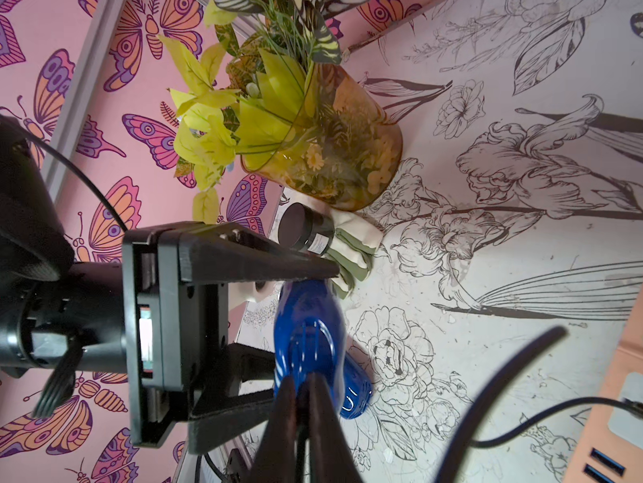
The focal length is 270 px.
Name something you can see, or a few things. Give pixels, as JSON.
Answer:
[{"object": "black cable", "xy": [506, 367]}]

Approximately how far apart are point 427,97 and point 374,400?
35.5 cm

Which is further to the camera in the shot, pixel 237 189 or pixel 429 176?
pixel 237 189

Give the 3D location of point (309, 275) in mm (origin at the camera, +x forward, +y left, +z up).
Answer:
(142, 7, -16)

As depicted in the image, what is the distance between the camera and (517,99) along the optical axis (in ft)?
0.919

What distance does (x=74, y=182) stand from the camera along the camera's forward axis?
1.504 ft

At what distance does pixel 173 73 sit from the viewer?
52.2cm

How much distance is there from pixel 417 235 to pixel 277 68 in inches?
9.00

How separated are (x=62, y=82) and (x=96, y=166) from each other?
0.444ft

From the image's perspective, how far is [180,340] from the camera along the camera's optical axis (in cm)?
12.1

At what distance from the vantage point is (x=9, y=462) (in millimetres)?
468

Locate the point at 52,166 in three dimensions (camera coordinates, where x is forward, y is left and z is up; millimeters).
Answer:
(419, 453, 117)

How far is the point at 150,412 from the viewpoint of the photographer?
0.130 m

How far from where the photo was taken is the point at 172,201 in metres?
0.557

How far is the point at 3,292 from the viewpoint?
0.124 metres

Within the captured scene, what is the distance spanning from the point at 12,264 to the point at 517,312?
0.335 m

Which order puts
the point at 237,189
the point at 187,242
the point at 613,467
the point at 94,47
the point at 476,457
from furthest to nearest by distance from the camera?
the point at 237,189
the point at 94,47
the point at 476,457
the point at 613,467
the point at 187,242

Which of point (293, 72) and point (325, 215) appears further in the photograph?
point (325, 215)
